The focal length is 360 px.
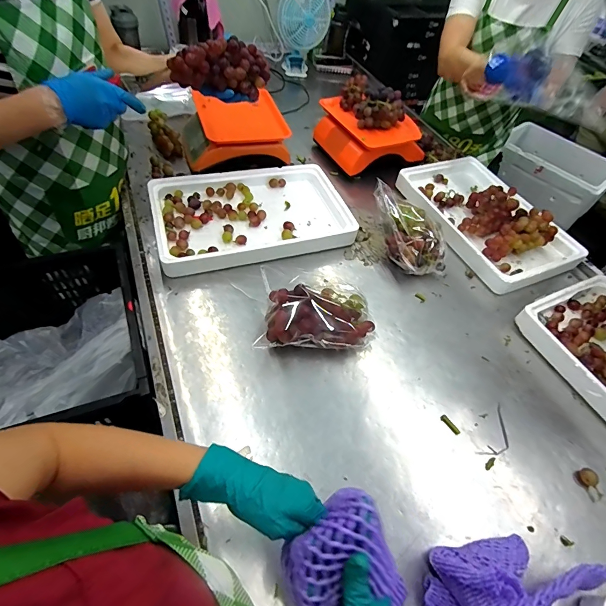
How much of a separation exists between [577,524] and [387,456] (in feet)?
1.063

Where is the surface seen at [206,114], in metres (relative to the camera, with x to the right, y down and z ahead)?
(-0.288, -0.562, 1.061)

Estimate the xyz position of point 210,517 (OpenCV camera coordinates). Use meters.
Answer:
(-0.138, 0.319, 0.530)

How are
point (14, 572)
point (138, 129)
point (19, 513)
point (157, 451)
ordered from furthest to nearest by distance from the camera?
1. point (138, 129)
2. point (157, 451)
3. point (19, 513)
4. point (14, 572)

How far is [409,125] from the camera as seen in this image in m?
1.151

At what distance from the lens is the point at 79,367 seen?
0.737 m

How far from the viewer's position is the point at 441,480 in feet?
1.978

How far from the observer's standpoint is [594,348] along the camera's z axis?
2.598ft

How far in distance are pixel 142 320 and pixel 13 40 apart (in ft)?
1.696

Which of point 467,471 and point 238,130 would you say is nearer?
point 467,471

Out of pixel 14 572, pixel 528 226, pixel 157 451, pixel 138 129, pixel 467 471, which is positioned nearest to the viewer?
pixel 14 572

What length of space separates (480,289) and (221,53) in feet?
2.660

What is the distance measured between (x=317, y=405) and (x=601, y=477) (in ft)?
1.722

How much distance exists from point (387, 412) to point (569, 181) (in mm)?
1876

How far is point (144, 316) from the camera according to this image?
72.5 centimetres

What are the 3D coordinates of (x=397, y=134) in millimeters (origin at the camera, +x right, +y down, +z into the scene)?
(299, -534, 1126)

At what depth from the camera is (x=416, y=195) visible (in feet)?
3.628

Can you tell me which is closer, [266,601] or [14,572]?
[14,572]

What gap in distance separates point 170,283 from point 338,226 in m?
0.449

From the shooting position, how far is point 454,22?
1145mm

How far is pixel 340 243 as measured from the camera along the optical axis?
909 mm

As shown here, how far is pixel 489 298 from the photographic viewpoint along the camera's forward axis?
0.897 meters

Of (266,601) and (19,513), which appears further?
(266,601)
